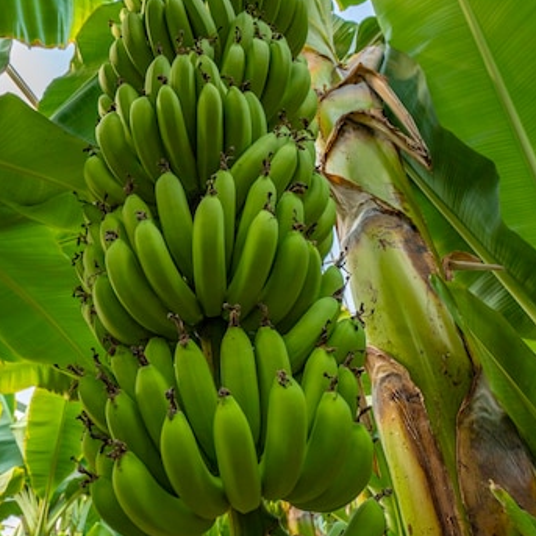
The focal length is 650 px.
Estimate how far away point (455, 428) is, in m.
1.115
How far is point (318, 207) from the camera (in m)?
1.148
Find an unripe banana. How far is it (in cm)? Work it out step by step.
Position in the image: (241, 372)
Edge pixels: (230, 311), (257, 443)
Span in pixels = sqrt((257 - 230)^2 + (443 - 311)^2) = 135 px
Actual span: about 18.8 cm
Depth = focal length * actual span / span in pixels = 650 * 18.8 / 135 = 90.5 cm
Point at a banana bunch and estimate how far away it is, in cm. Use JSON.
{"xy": [214, 257], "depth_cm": 97.7}
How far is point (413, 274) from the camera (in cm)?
121.6
